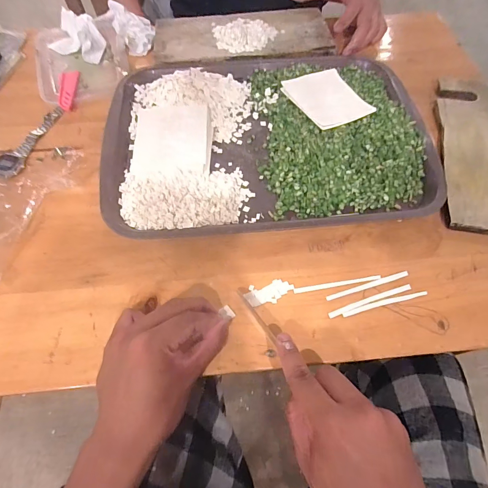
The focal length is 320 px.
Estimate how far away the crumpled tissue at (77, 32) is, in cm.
51.5
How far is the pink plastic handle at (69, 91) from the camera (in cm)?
47.6
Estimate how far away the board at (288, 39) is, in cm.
52.6
